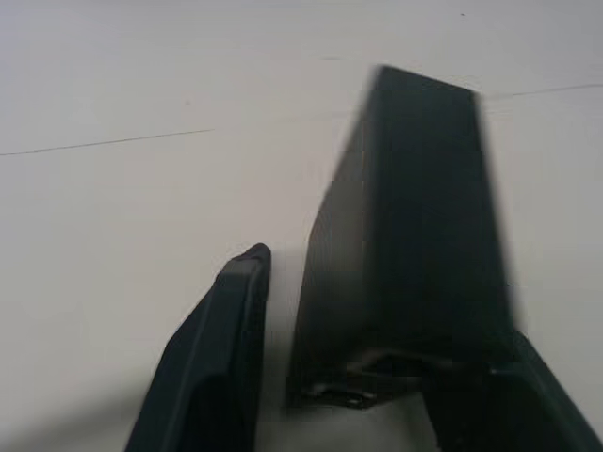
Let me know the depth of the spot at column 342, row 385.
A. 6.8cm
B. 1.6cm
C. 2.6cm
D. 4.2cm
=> A
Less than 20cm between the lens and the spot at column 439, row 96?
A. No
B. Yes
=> B
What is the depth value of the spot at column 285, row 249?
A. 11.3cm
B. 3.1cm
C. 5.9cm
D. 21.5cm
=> A
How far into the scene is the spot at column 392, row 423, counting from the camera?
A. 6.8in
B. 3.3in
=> B
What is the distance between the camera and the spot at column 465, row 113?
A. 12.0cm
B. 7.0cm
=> B
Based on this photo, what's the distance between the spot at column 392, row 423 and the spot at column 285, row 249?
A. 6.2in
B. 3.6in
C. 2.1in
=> C
